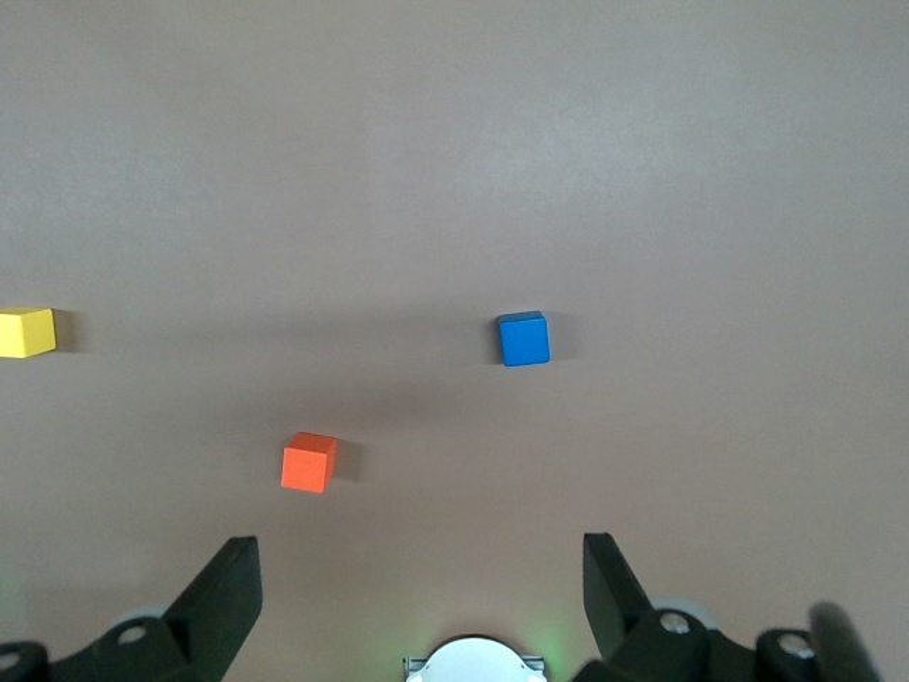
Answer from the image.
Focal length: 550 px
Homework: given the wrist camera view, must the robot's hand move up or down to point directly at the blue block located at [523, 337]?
up
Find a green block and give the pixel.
Green block not found.
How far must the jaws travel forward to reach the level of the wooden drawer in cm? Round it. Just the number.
Wooden drawer not visible.
